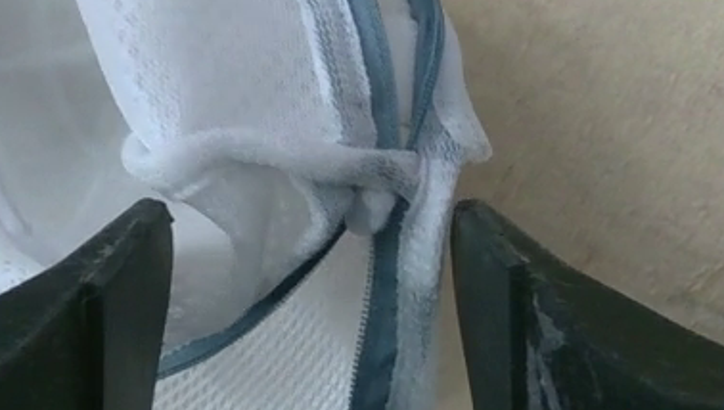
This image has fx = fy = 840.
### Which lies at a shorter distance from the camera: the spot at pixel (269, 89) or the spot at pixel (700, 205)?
spot at pixel (269, 89)

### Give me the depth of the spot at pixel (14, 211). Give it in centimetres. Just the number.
19.2

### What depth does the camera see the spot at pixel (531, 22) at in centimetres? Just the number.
20.5

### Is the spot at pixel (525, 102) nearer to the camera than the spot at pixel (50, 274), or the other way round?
spot at pixel (50, 274)

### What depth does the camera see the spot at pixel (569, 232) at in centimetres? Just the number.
20.5

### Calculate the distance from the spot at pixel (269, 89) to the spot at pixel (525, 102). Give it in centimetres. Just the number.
8.1

